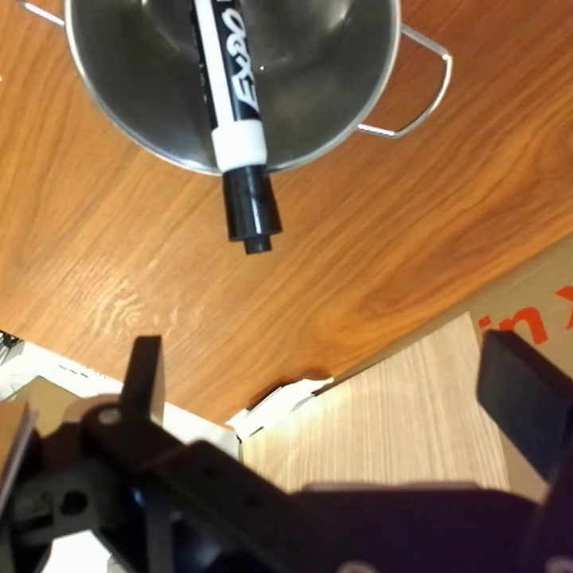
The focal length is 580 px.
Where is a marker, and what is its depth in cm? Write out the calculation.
Position in the image: (220, 30)
Edge pixels: (212, 128), (260, 120)
Apparent span = √((260 - 212)² + (128 - 120)²) = 49 px
Actual span ≈ 1.6 cm
Depth = focal length × actual span / apparent span = 580 × 1.6 / 49 = 18.9 cm
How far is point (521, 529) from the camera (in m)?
0.087
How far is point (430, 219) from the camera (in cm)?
28.9
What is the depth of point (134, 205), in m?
0.311
